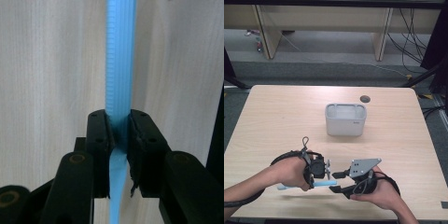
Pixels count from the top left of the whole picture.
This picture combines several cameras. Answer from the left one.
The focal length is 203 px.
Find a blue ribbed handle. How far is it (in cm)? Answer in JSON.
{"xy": [119, 56], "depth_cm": 8.0}
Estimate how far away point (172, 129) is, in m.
0.17
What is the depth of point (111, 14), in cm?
7.5
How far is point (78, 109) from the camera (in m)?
0.17
